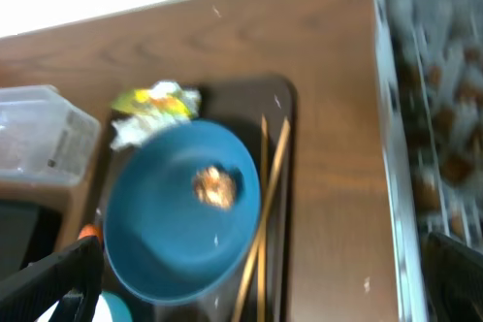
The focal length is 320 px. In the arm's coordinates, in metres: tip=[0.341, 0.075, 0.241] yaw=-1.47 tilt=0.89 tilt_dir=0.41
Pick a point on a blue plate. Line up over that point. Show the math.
Blue plate: at (178, 241)
Where the gripper would land: (354, 276)
Gap right in the image ≈ -0.204 m
Gap up in the image ≈ 0.041 m
Image right, in the arm's axes = (cos(yaw), sin(yaw)) = (cos(-1.47), sin(-1.47)) = (0.101, -0.995)
Image up, in the arm's axes = (-sin(yaw), cos(yaw)) = (0.995, 0.101)
Move = gap right * image right + gap up * image up = -0.204 * (0.101, -0.995) + 0.041 * (0.995, 0.101) = (0.020, 0.207) m
New position = tip + move = (0.341, 0.075) + (0.020, 0.207) = (0.361, 0.282) m
Distance to move = sqrt(0.020^2 + 0.207^2) = 0.208 m
Already lined up (within 0.02 m)? 0.208 >= 0.02, so no
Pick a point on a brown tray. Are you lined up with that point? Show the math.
Brown tray: at (241, 99)
Where the gripper would land: (354, 276)
Gap right in the image ≈ -0.127 m
Gap up in the image ≈ 0.227 m
Image right, in the arm's axes = (cos(yaw), sin(yaw)) = (cos(-1.47), sin(-1.47)) = (0.101, -0.995)
Image up, in the arm's axes = (-sin(yaw), cos(yaw)) = (0.995, 0.101)
Move = gap right * image right + gap up * image up = -0.127 * (0.101, -0.995) + 0.227 * (0.995, 0.101) = (0.213, 0.149) m
New position = tip + move = (0.341, 0.075) + (0.213, 0.149) = (0.554, 0.224) m
Distance to move = sqrt(0.213^2 + 0.149^2) = 0.260 m
Lined up (within 0.02 m)? 0.260 >= 0.02, so no
